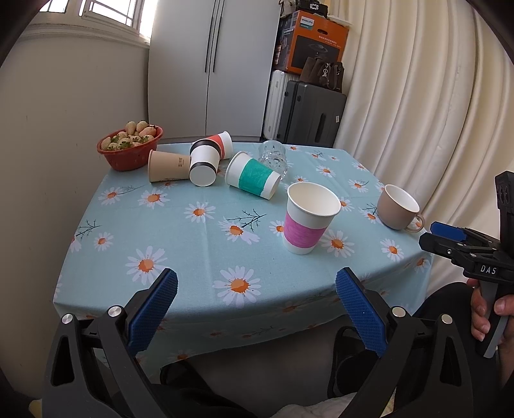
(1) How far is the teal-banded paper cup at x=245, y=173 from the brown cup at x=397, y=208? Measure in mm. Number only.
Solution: 318
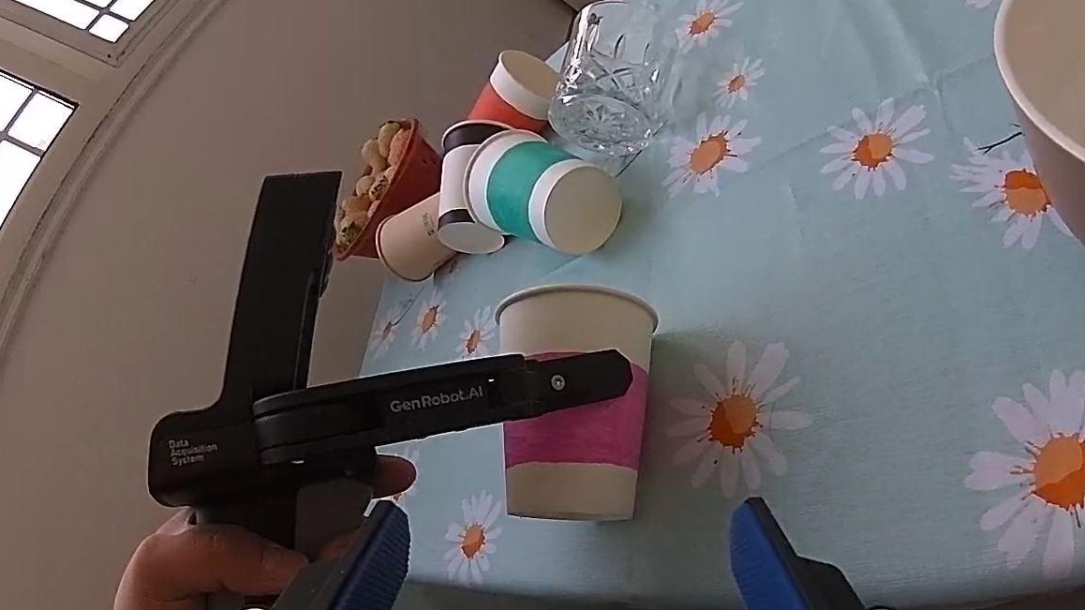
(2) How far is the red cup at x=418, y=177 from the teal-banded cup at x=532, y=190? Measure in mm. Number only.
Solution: 302
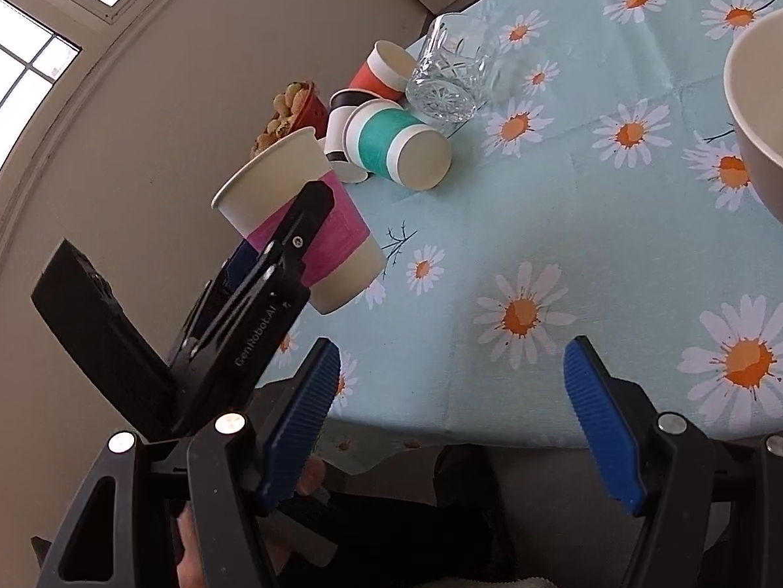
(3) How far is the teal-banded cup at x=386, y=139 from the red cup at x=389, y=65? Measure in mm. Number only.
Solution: 154
